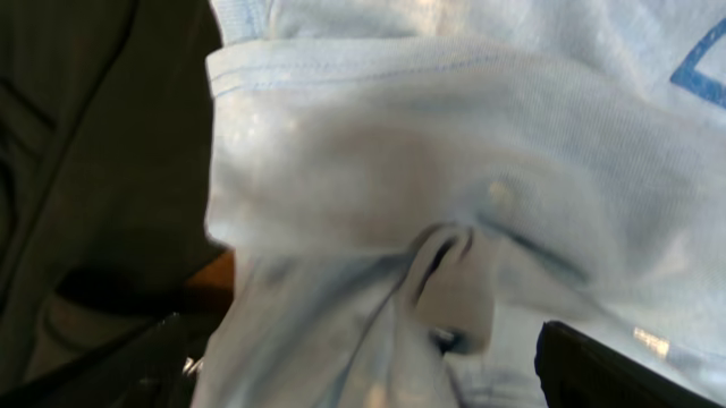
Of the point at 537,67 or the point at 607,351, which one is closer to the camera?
the point at 607,351

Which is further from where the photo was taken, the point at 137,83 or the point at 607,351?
the point at 137,83

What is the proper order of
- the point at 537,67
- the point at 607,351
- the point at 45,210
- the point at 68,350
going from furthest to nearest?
1. the point at 45,210
2. the point at 68,350
3. the point at 537,67
4. the point at 607,351

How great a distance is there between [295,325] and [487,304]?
7.1 centimetres

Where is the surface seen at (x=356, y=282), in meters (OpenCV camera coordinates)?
(-0.003, 0.030, 0.141)

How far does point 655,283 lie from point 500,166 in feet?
0.212

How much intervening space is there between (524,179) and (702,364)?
85 millimetres

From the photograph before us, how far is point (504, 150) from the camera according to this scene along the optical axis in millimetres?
127

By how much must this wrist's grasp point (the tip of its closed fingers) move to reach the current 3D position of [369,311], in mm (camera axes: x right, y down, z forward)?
(3, 7, 45)

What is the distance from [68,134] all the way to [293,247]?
0.124 metres

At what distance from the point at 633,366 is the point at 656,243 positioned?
72 millimetres

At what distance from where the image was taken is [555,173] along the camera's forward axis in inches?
4.91

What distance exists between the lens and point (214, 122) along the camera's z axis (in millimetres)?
145

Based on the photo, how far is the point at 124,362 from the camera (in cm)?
7.1

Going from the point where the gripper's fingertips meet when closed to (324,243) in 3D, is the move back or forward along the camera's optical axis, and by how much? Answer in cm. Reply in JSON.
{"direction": "forward", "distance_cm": 4.5}

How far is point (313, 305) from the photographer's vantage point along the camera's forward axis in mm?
141

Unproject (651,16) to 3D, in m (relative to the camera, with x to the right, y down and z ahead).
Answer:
(0.094, -0.062, 0.120)

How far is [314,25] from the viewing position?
13.8cm

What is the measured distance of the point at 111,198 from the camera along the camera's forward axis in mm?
166

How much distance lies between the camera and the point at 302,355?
141 millimetres

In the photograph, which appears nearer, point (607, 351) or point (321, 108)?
point (607, 351)

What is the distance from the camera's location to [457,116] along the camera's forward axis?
0.427ft

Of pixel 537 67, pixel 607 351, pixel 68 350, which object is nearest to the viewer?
pixel 607 351

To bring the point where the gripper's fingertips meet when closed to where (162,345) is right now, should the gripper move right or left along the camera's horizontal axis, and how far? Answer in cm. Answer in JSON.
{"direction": "left", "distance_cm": 4.6}

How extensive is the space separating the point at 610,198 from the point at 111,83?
0.207 meters

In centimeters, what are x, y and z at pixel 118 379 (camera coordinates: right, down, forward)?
(-4.7, 3.3, 7.0)

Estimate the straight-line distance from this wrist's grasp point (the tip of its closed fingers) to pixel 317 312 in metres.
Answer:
0.049
